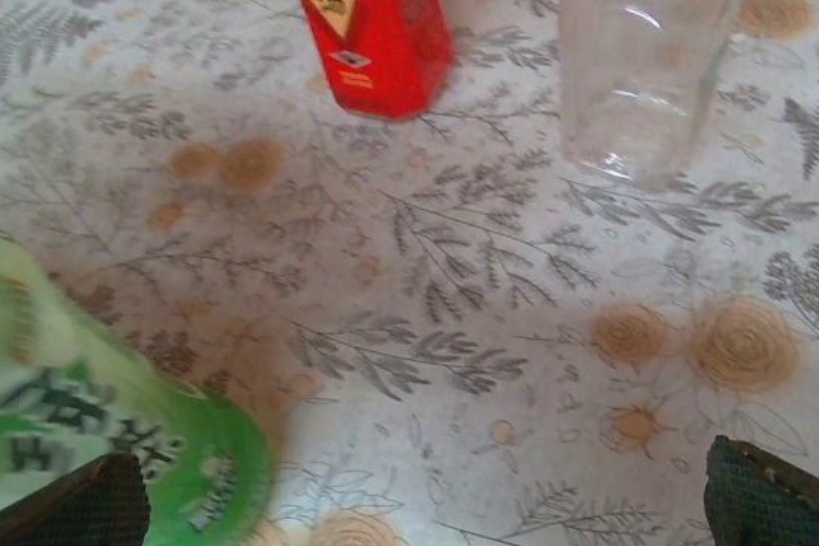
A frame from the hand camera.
direction to move the floral cloth seen at (492, 350) to reach the green bottle, left or right: left
Pushing the floral cloth seen at (492, 350) to the green bottle moves it, in depth from the camera, closer
